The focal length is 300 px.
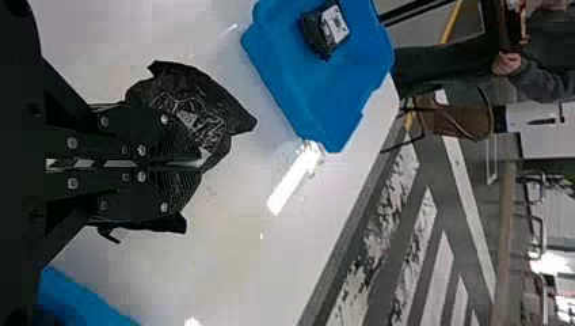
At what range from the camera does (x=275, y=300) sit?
0.448 meters

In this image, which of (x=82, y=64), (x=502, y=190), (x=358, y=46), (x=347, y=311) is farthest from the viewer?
(x=502, y=190)

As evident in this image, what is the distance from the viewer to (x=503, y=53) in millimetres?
1040

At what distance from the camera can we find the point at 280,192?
463mm

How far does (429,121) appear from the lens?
1.945m

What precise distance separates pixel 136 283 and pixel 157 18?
0.955 ft

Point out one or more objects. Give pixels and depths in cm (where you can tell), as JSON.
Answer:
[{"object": "labelled packet", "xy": [326, 31], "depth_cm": 50.6}, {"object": "crumpled black packet", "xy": [224, 116]}]

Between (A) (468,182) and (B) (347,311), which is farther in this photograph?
(A) (468,182)

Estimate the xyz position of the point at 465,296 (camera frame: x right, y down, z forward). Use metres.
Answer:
(2.433, 1.893, 4.087)

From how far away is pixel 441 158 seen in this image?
11.731ft

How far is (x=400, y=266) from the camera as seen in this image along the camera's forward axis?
256.6cm

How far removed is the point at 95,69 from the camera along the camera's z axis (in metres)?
0.285

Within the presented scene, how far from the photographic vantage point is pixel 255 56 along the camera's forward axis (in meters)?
0.414

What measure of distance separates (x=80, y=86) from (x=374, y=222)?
221.5cm

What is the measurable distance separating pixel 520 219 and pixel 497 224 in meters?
1.707

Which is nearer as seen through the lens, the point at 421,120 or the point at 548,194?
the point at 421,120

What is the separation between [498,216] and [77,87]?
774.2 centimetres

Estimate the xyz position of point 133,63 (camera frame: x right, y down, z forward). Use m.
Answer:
(-0.169, -0.105, 0.311)
